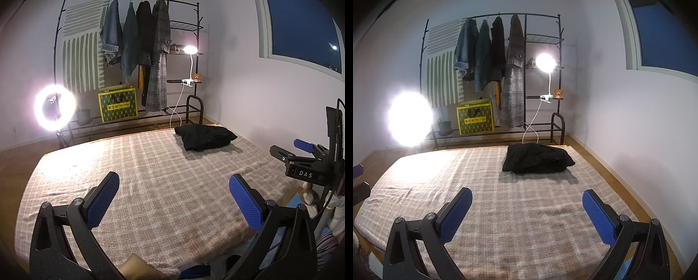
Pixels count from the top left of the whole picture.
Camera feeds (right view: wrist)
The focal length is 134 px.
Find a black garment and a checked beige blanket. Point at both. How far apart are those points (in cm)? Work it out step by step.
Black garment: at (537, 158), depth ≈ 53.7 cm
Checked beige blanket: at (482, 183), depth ≈ 46.2 cm
Gap in the image plane ≈ 22.5 cm
Depth gap = 53.7 − 46.2 = 7.5 cm
Distance = √(gap in the image plane² + depth gap²) = √(22.5² + 7.5²) = 23.7 cm
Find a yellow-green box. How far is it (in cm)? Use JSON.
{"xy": [475, 117], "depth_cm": 111.3}
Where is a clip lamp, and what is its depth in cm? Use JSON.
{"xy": [545, 63], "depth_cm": 91.2}
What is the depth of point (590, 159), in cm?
128.7
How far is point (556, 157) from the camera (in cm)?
51.9
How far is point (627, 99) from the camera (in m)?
0.81
